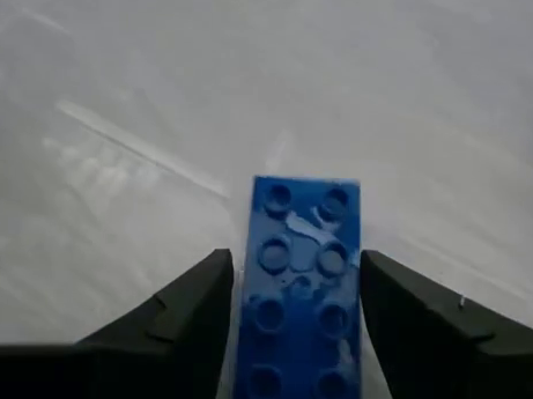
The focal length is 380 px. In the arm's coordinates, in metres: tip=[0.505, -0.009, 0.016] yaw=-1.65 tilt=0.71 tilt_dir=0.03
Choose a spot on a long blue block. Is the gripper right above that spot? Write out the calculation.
Long blue block: at (298, 288)
Spot straight below the gripper: (303, 267)
Error right in the picture: about -0.001 m
Error up in the picture: about -0.007 m
Picture right, in the arm's axes = (cos(yaw), sin(yaw)) = (cos(-1.65), sin(-1.65)) = (-0.079, -0.997)
Picture up, in the arm's axes = (-sin(yaw), cos(yaw)) = (0.997, -0.079)
Move = error right * picture right + error up * picture up = -0.001 * (-0.079, -0.997) + (-0.007) * (0.997, -0.079) = (-0.007, 0.002) m
Target = tip + move = (0.505, -0.009) + (-0.007, 0.002) = (0.498, -0.007) m
Length of the move = sqrt((-0.007)^2 + 0.002^2) = 0.007 m
Lined up (within 0.02 m)? 0.007 < 0.02, so yes
